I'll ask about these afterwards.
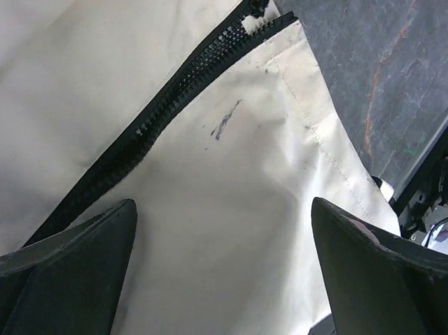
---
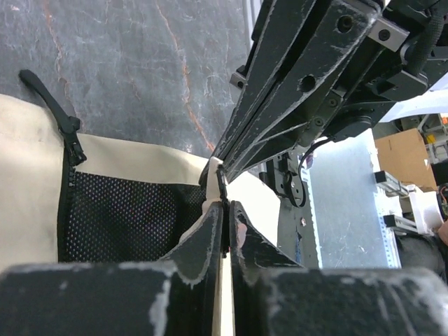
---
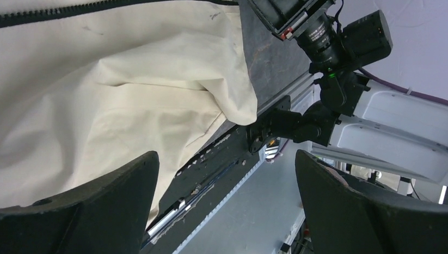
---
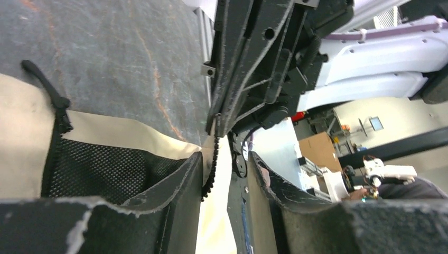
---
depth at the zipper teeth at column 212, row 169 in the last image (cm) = 14.1
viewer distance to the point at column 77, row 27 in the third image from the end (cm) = 23.3
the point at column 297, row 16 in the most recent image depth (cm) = 19.2
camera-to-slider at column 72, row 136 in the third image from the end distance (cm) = 19.6
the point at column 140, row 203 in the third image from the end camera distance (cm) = 21.9
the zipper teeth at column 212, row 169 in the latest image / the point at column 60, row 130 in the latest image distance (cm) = 13.7
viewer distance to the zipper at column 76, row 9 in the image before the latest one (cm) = 19.5
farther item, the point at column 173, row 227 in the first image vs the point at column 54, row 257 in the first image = point at column 173, row 227 in the first image
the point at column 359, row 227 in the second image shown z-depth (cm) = 58.5
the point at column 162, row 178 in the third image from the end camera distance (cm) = 23.1
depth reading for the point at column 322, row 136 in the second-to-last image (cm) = 45.1
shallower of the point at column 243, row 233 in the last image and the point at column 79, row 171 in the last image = point at column 79, row 171 in the last image
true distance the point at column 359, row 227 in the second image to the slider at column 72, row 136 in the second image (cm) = 55.0
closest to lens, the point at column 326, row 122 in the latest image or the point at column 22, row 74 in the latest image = point at column 22, row 74 in the latest image
